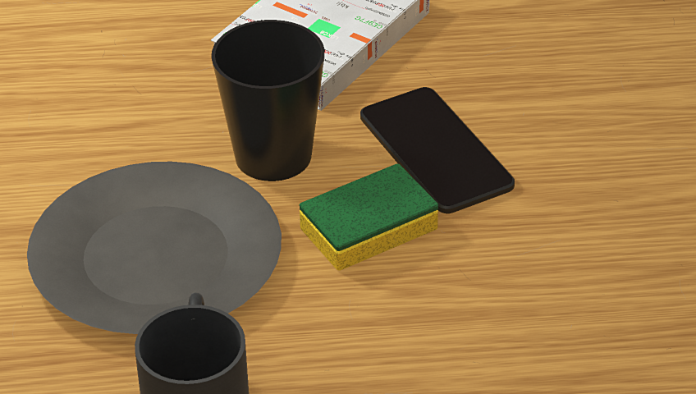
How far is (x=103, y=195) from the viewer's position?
1.605 meters

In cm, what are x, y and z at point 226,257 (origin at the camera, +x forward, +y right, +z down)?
(155.9, -9.5, 4.7)

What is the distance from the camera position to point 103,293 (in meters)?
1.529

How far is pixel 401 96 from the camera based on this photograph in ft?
5.581

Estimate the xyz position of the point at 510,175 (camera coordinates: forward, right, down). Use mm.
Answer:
(1622, 133, -18)

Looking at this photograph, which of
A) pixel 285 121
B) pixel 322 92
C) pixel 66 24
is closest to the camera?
pixel 285 121

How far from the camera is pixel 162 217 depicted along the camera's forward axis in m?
1.595

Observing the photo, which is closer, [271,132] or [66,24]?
[271,132]

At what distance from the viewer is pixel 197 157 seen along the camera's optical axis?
165.7cm

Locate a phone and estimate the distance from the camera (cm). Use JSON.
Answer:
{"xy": [437, 149], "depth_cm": 164.7}

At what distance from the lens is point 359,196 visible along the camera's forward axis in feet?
5.167

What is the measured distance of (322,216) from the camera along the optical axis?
1.558 m

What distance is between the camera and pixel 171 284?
1537 mm

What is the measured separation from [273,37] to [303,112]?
0.078 metres

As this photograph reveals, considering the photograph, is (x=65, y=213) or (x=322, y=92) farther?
(x=322, y=92)

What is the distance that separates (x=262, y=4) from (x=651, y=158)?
37.8cm

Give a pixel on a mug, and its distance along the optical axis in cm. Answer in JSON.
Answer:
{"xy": [192, 351], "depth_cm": 143.8}

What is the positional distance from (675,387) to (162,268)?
406 mm

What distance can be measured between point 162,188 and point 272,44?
149 mm
